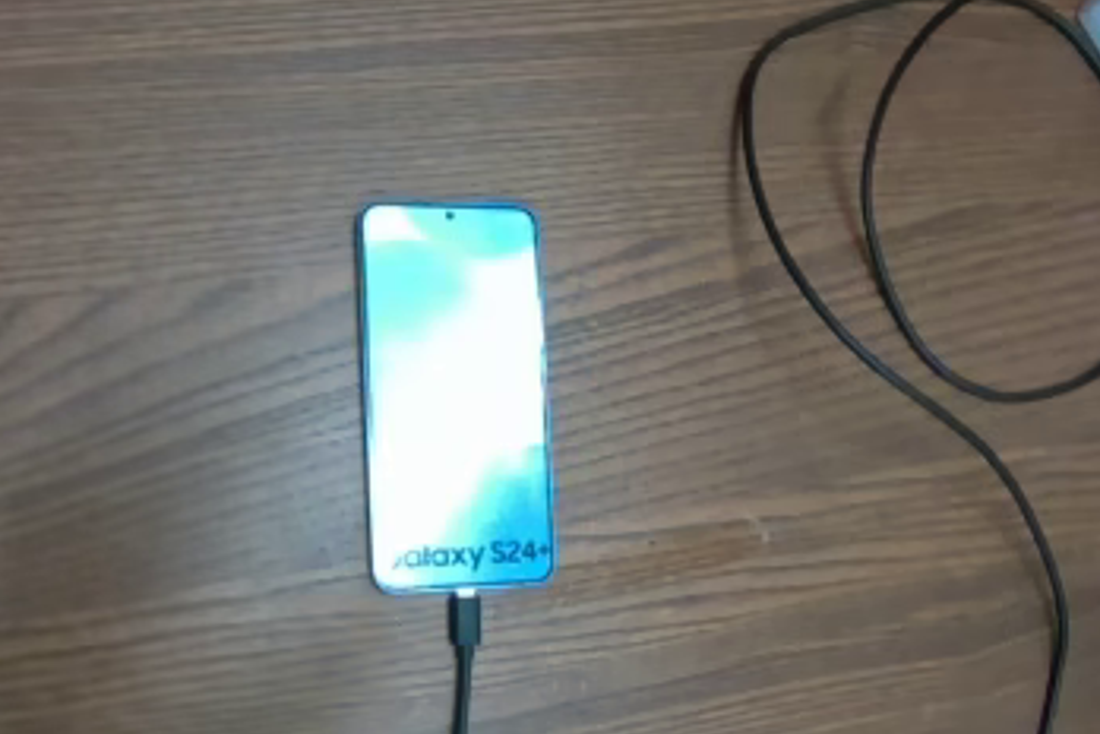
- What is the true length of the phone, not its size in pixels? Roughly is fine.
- Estimated 16 centimeters.
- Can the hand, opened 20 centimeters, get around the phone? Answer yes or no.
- yes
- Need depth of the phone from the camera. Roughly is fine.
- Somewhere near 42 centimeters.
